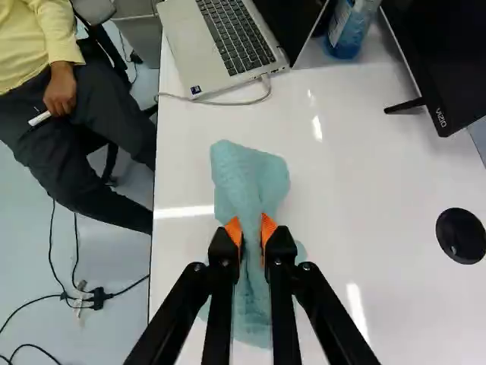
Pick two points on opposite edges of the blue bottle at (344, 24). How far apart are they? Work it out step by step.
Actual span ≈ 7.4 cm
Edges: (331, 19), (366, 32)
Apparent span = √((366 − 331)² + (32 − 19)²) = 37 px
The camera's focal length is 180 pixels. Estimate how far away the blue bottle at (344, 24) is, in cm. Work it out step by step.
Distance from the camera = focal length × actual span / apparent span = 180 × 7.4 / 37 = 36.0 cm
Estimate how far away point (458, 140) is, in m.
0.330
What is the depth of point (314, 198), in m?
0.305
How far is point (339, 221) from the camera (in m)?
0.294
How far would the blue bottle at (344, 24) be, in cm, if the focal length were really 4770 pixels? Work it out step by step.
Distance from the camera = focal length × actual span / apparent span = 4770 × 7.4 / 37 = 954.0 cm
